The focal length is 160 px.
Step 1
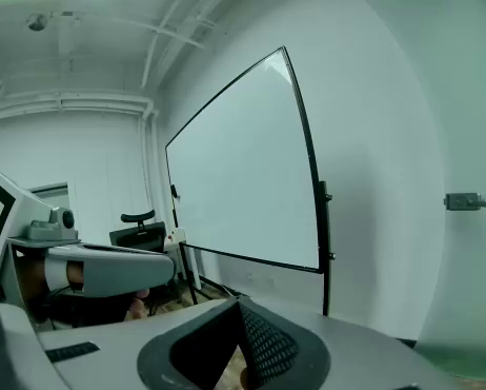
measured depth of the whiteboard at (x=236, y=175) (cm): 76.8
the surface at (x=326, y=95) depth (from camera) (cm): 88.5
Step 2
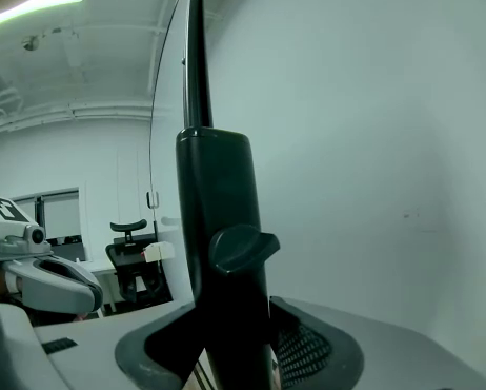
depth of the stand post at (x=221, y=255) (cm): 6.3
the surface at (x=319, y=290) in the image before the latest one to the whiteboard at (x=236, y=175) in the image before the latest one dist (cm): 104.0
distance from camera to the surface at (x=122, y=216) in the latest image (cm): 191.0
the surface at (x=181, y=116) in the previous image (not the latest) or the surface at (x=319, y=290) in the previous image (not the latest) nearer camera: surface at (x=319, y=290) in the previous image (not the latest)
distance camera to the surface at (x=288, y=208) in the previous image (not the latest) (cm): 59.0
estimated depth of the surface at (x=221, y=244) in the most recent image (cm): 6.5
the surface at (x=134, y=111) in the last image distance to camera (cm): 203.9
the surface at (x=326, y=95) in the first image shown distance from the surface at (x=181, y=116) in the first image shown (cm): 191.0
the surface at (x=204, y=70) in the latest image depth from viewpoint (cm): 10.2
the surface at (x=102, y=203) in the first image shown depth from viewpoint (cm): 178.3
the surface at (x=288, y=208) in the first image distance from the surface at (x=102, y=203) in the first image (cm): 244.9
